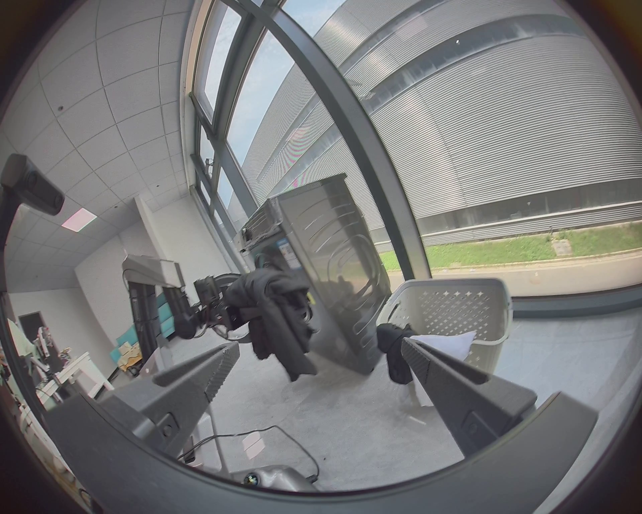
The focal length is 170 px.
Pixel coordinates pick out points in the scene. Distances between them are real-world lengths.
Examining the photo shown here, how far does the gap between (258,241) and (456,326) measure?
35.54 inches

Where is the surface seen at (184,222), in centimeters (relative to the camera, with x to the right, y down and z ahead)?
(-389.1, -96.9, 407.6)

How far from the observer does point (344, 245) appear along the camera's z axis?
2.295 ft

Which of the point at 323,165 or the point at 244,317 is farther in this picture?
the point at 323,165

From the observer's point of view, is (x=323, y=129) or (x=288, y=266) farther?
(x=323, y=129)

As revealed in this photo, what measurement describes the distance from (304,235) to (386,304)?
393mm

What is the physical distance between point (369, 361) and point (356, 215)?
0.696m

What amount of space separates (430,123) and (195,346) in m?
3.575

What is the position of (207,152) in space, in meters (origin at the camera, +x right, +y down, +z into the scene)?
(-1.950, -1.779, 2.352)

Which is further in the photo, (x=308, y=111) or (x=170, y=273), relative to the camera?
(x=308, y=111)

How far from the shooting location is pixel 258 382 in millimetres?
1001

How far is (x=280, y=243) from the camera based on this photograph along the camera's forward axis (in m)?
0.591

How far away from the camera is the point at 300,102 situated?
0.842 metres

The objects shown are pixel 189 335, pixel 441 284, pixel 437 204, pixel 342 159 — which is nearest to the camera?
pixel 189 335

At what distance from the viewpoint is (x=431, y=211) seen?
2.514ft

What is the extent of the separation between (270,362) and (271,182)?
153.4 cm

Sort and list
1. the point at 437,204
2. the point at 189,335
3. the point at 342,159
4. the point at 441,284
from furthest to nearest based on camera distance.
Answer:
the point at 342,159, the point at 437,204, the point at 441,284, the point at 189,335

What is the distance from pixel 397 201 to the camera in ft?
2.350

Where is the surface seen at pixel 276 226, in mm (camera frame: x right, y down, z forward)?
(-144, -96, 540)

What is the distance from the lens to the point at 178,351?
2305mm

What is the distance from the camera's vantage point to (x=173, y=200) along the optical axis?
12.861 feet

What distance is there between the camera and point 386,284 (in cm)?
86.4

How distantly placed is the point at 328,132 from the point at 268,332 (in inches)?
39.78
